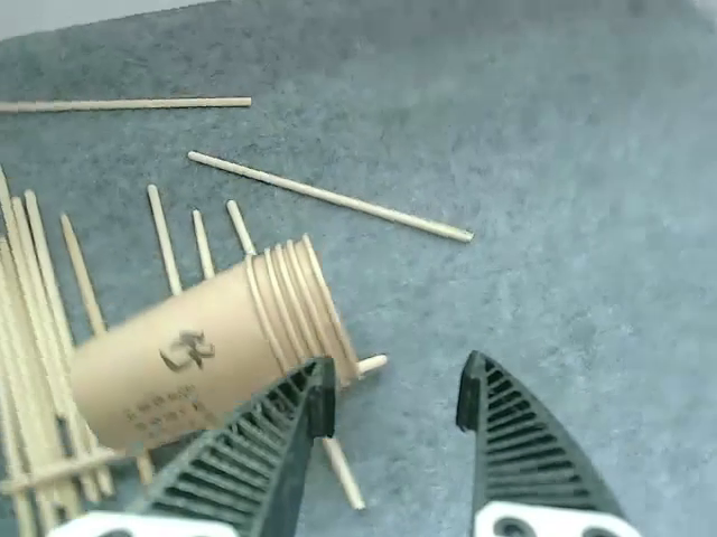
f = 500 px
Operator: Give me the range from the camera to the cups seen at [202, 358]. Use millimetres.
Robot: 208
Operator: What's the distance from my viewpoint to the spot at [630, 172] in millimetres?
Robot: 335
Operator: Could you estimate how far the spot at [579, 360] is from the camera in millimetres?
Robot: 275
